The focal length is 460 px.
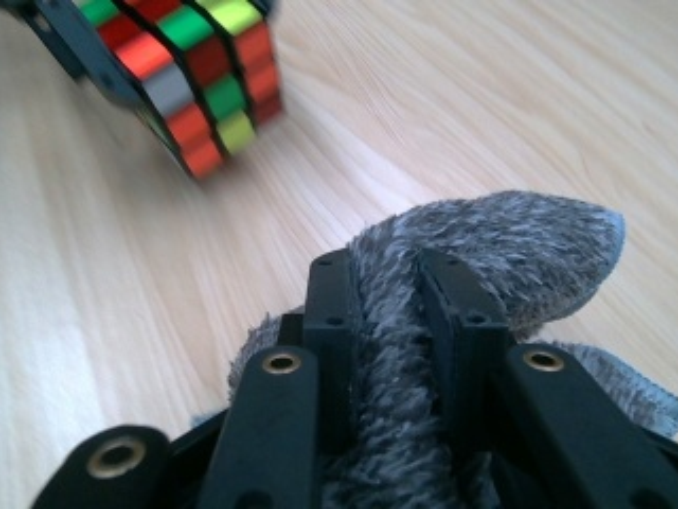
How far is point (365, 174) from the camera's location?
24.4 centimetres

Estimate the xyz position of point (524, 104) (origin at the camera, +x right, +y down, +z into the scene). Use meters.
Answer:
(0.118, -0.095, 0.290)

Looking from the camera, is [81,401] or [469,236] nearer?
[469,236]

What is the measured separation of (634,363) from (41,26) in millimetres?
259

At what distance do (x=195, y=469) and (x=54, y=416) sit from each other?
0.132 meters

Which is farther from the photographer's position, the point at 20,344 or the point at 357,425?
the point at 20,344

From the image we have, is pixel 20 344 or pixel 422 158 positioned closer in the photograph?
pixel 20 344

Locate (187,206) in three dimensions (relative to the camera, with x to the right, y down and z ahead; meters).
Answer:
(-0.073, -0.023, 0.223)

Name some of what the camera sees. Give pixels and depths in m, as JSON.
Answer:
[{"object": "cube", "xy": [198, 81], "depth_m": 0.173}]

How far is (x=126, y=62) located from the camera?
157mm

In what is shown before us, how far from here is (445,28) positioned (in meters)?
0.336

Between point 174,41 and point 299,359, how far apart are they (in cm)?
14.1

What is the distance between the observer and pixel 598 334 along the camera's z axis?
20.0 centimetres

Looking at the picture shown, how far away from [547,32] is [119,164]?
31.5 centimetres

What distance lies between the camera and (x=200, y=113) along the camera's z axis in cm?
18.2

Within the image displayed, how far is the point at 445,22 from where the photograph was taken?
0.341 metres

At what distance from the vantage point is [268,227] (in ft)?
0.721

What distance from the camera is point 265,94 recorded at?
7.80 inches
